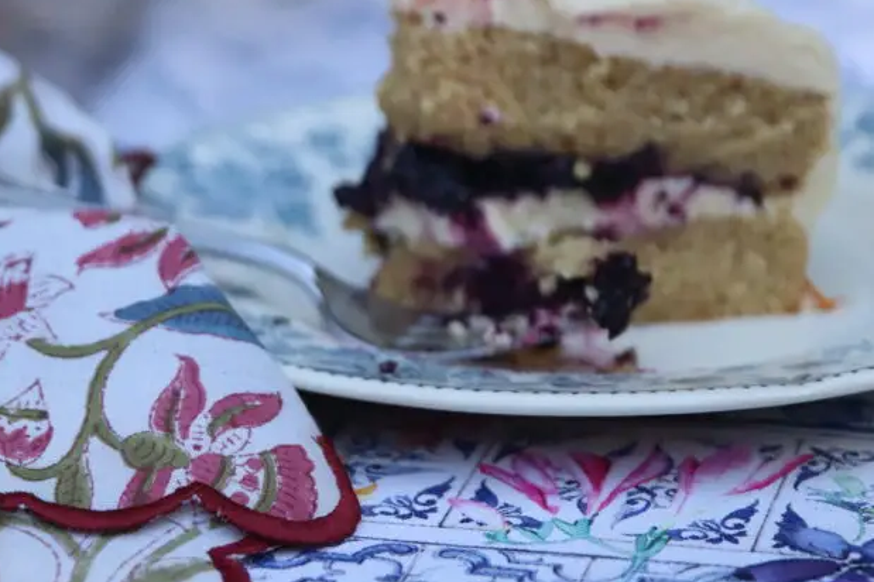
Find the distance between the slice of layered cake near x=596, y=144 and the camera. roughly 57.7 cm
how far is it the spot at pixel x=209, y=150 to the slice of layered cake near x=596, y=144 roughly 11.1 cm
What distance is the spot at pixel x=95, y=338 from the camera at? roughly 49.1 cm
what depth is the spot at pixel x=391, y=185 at roughly 59.2 cm
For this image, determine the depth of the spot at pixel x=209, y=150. roughly 64.4 cm
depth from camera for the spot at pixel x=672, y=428 roughly 51.7 cm
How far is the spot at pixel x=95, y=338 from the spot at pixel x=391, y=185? roughly 11.7 cm
